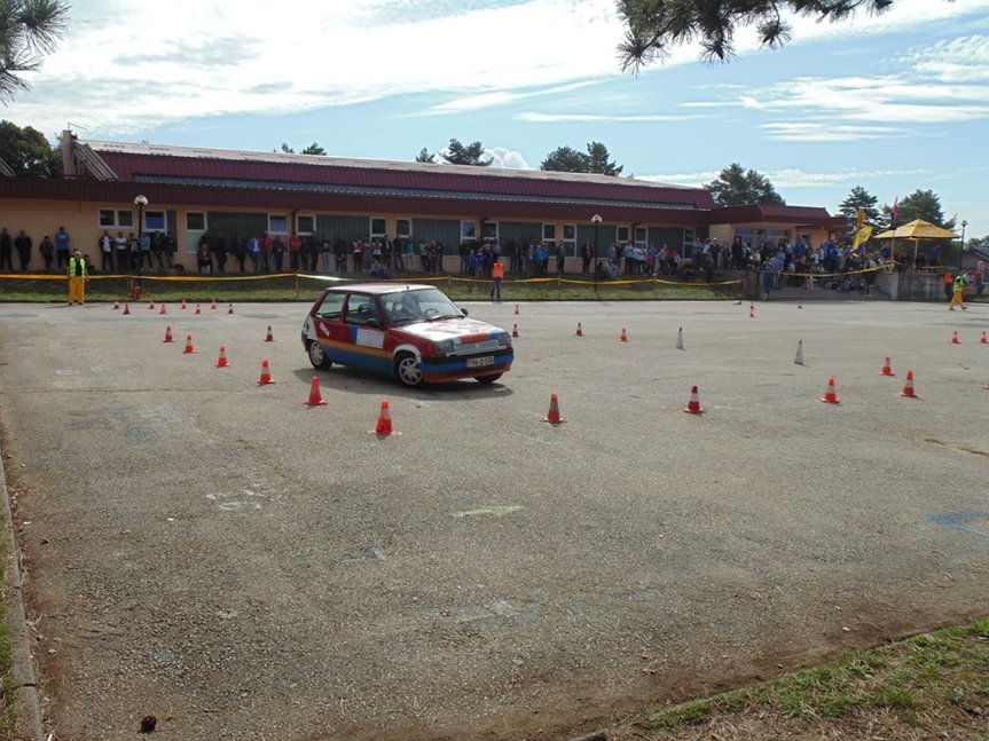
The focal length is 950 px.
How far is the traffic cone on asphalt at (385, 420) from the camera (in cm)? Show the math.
Edges: (387, 401), (378, 436)
Real span: about 41.2 cm
Span in the image = sqrt((387 - 378)^2 + (436 - 401)^2) = 36 px
Depth = focal length * real span / span in the image = 950 * 41.2 / 36 = 1087.2 cm
